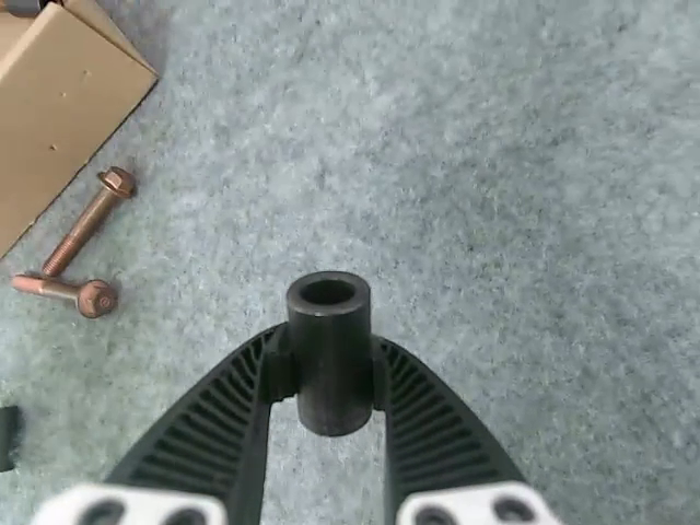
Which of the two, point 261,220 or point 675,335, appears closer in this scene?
point 675,335

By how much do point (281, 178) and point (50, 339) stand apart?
0.532ft

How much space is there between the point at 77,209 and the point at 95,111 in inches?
2.32

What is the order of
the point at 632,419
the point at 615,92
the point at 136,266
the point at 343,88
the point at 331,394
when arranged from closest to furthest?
the point at 331,394 → the point at 632,419 → the point at 615,92 → the point at 343,88 → the point at 136,266

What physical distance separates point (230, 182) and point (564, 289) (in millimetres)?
170

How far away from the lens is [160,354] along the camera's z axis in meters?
0.254

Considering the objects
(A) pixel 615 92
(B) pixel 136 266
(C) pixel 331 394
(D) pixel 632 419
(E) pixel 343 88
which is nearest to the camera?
(C) pixel 331 394

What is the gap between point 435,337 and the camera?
0.212 m

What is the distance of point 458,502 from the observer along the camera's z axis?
0.076 m

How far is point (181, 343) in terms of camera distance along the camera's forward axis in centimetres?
25.1

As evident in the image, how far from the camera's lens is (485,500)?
7.6 centimetres

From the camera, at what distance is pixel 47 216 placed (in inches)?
11.66

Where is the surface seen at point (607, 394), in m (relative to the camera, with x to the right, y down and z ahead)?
(0.094, 0.050, 0.188)

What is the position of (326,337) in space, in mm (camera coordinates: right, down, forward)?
(-8, 17, 111)

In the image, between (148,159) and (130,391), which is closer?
(130,391)

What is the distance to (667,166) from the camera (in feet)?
0.640

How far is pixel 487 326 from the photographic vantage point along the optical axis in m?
0.206

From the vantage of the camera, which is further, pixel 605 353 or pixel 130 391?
pixel 130 391

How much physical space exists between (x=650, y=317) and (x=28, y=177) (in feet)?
1.027

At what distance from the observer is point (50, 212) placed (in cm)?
29.6

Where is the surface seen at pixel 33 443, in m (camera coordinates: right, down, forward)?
(-0.179, 0.099, 0.269)

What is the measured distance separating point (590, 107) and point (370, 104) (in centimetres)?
9.8

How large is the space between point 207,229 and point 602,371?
19.5 centimetres
